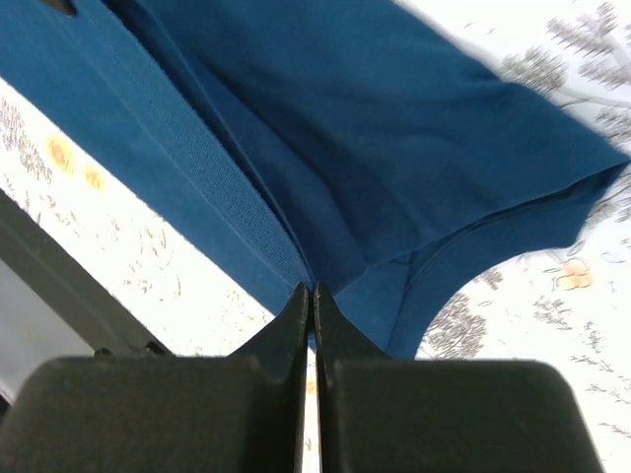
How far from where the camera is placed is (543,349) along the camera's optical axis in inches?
8.18

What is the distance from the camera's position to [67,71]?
28.2 centimetres

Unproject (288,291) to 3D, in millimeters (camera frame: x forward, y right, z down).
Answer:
(265, -19, 34)

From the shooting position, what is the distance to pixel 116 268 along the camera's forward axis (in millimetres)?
368

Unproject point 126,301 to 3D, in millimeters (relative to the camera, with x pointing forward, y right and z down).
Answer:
(384, -189, 60)

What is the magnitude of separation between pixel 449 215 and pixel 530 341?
87 mm

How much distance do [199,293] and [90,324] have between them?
208 millimetres

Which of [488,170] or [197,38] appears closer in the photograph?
[488,170]

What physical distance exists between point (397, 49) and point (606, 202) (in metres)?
0.113

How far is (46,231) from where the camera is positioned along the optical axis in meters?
0.401

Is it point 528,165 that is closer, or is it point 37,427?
point 37,427

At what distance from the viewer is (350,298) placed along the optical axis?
0.236 m

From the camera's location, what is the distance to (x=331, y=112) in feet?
0.627

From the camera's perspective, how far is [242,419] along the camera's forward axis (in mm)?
34

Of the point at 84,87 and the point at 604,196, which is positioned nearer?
the point at 604,196

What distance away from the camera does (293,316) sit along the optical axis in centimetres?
10.6

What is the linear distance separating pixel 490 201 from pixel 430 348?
107mm

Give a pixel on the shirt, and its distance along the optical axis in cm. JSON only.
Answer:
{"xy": [394, 128], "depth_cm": 17.9}
